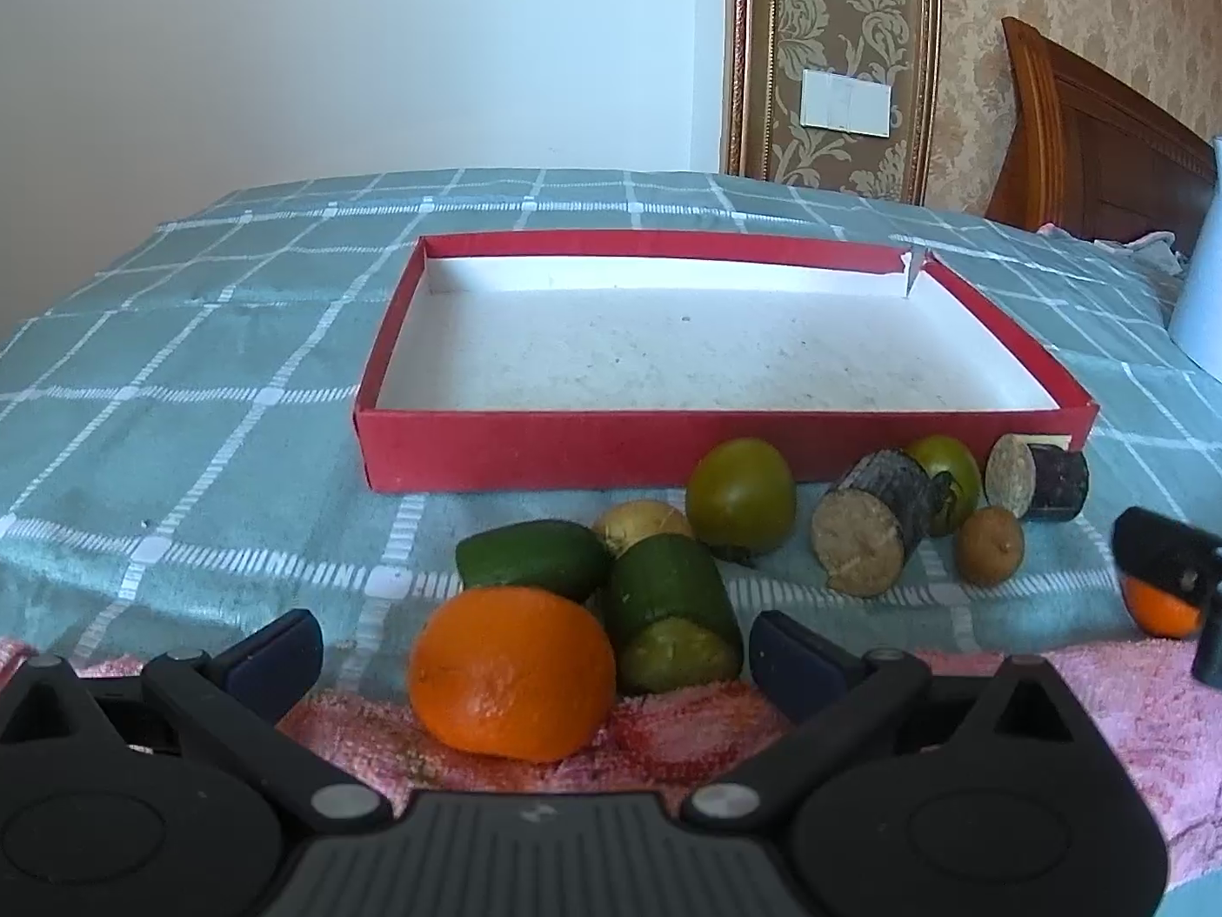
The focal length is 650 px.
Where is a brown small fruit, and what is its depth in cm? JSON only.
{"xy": [989, 544], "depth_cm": 17.1}
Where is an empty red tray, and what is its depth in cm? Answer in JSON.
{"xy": [597, 438], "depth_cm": 20.6}
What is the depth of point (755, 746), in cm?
12.6
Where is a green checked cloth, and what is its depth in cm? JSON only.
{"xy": [119, 447], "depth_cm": 25.0}
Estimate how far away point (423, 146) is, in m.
0.83
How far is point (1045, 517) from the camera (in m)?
0.19
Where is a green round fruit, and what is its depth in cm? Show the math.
Pixel: (740, 494)
Edges: (716, 447), (765, 553)
Size in pixels = √((765 − 716)² + (553 − 447)²) = 117 px
Physical size ≈ 3.6 cm
Distance from the camera = focal length × physical size / size in pixels = 650 × 3.6 / 117 = 20.0 cm
